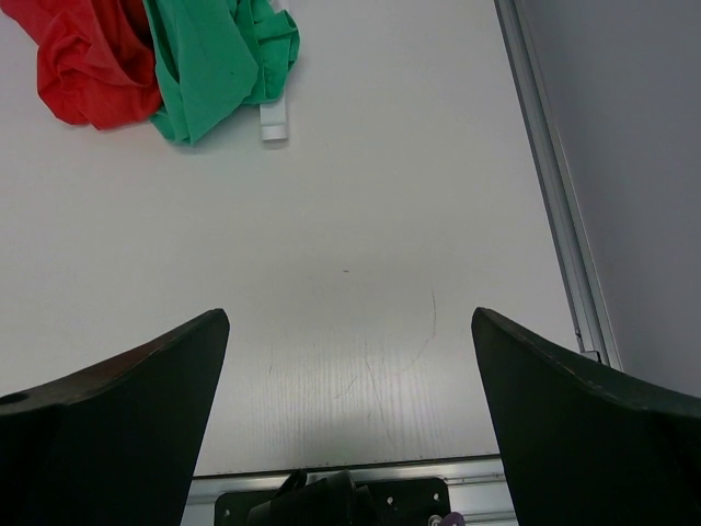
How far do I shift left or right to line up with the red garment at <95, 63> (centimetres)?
left by 25 cm
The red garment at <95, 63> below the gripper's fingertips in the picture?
no
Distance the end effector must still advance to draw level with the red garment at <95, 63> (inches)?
14 in
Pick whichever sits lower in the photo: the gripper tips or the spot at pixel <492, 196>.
the gripper tips
